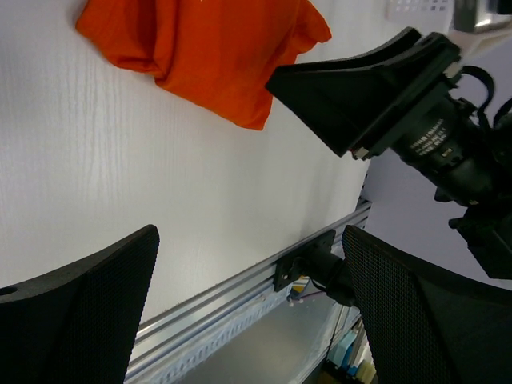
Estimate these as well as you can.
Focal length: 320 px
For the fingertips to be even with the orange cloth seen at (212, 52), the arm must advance 0.175 metres.
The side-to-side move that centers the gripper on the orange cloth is 0.032 metres left.
